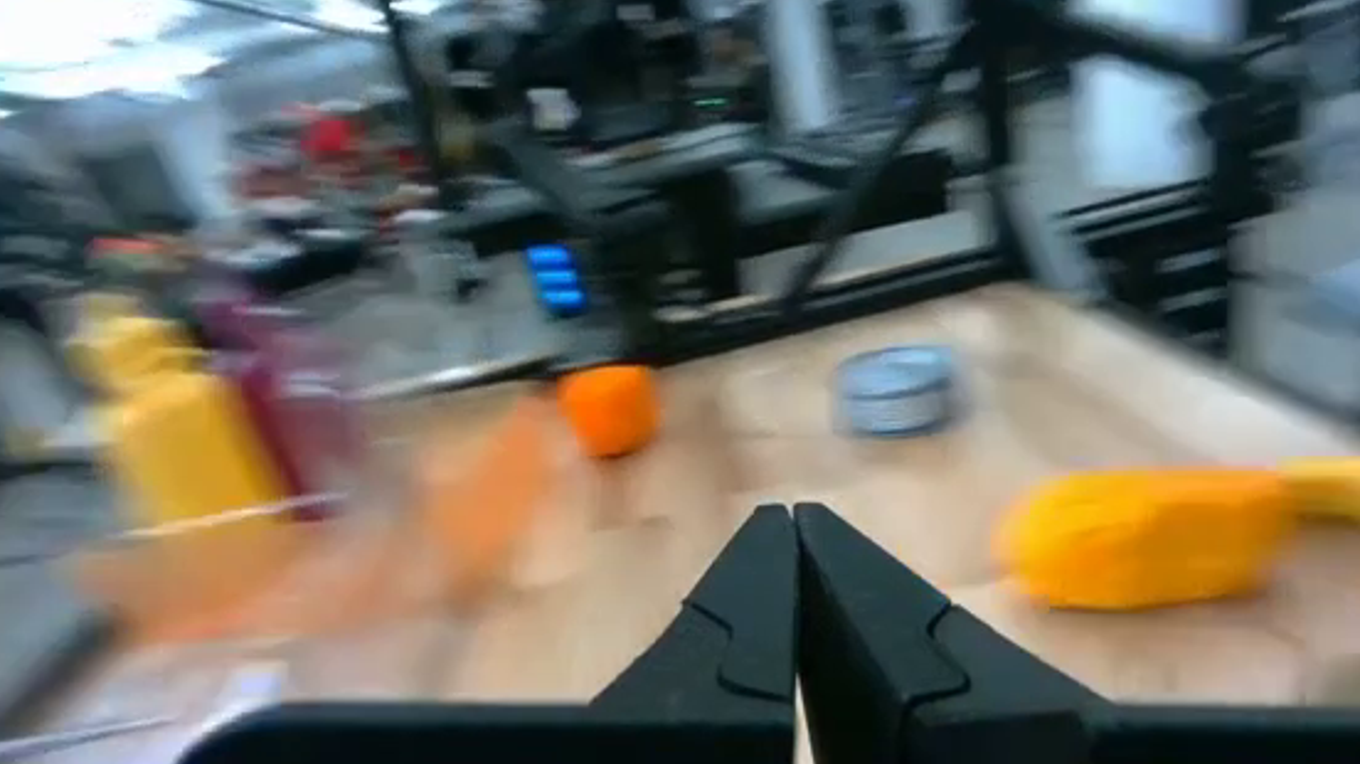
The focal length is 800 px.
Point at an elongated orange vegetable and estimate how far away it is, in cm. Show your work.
Pixel: (1146, 538)
Edge pixels: (1142, 470), (1149, 603)
Span in the image = sqrt((1149 - 1142)^2 + (603 - 470)^2) = 133 px
Real span: about 5.4 cm
Depth = focal length * real span / span in the image = 800 * 5.4 / 133 = 32.5 cm
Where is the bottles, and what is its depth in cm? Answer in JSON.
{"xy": [173, 425], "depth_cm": 48.6}
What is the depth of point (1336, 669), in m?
0.28
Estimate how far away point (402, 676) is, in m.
0.40
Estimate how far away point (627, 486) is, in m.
0.54
